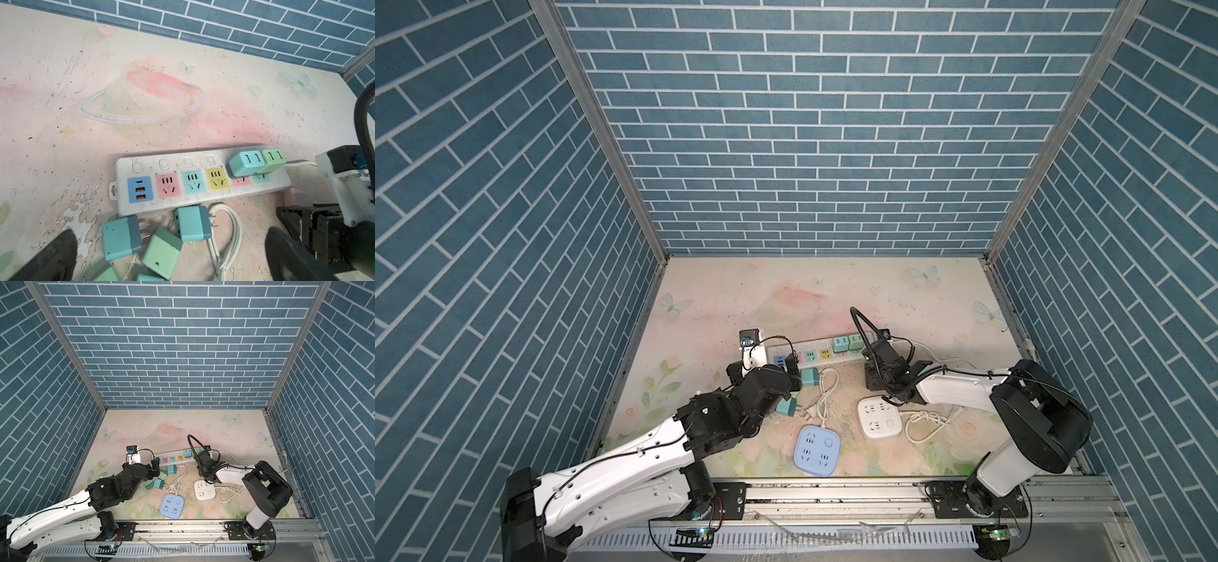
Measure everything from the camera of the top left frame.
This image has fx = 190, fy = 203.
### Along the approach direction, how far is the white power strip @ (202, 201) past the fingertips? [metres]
Approx. 0.154 m

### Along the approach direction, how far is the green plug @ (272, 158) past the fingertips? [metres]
Approx. 0.192 m

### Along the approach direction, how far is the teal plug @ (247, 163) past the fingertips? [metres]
Approx. 0.174 m

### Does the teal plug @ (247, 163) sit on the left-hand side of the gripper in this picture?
No

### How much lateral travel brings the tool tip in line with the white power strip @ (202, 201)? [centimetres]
Right 5.3 cm

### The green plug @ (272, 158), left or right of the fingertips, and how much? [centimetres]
Right 17.0 cm

